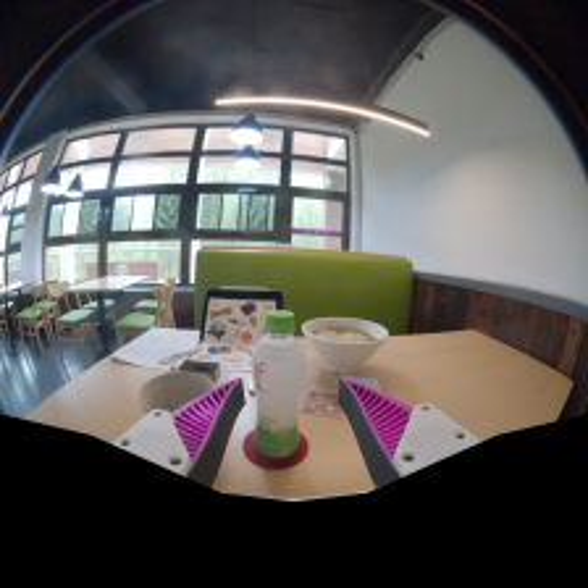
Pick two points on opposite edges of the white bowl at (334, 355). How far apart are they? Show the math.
Actual size ≈ 13.5 cm
Edge pixels: (313, 345), (379, 345)
Size in pixels = 379 - 313 = 66 px
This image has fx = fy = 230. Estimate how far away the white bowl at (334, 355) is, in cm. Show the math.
Distance from the camera = focal length · actual size / size in pixels = 230 · 13.5 / 66 = 47.0 cm
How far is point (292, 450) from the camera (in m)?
0.249
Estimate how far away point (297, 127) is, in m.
2.784
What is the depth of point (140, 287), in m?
2.465
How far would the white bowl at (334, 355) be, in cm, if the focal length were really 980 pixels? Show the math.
Distance from the camera = focal length · actual size / size in pixels = 980 · 13.5 / 66 = 200.5 cm
